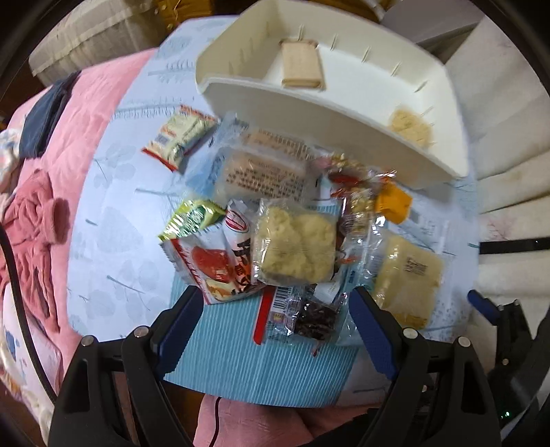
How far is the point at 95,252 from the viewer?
8.10 inches

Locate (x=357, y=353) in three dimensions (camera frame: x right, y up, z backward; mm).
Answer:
(100, -143, -208)

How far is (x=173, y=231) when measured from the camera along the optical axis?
0.657 feet

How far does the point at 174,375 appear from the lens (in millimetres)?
195

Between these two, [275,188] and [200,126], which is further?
[200,126]

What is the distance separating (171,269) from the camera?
0.21 meters

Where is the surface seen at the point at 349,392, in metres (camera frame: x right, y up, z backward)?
(0.098, -0.205, -0.202)

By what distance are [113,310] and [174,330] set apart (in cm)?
21.5

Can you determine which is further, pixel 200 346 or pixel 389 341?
pixel 200 346

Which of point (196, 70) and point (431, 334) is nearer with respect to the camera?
point (196, 70)

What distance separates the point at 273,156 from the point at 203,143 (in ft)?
0.33

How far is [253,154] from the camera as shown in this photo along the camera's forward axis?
177 mm

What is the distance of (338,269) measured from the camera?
0.20m

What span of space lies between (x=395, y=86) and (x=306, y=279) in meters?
0.35

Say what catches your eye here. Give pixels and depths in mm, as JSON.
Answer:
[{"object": "tan wafer pack", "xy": [301, 65], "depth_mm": 231}, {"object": "white bin", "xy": [330, 107], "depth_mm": 149}, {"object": "pale cookie pack", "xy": [296, 244], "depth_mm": 152}, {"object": "crumbly yellow cake", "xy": [411, 127], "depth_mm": 216}]

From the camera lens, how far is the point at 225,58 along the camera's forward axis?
18.6cm

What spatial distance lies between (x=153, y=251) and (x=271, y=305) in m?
0.14

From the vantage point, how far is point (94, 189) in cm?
21.4
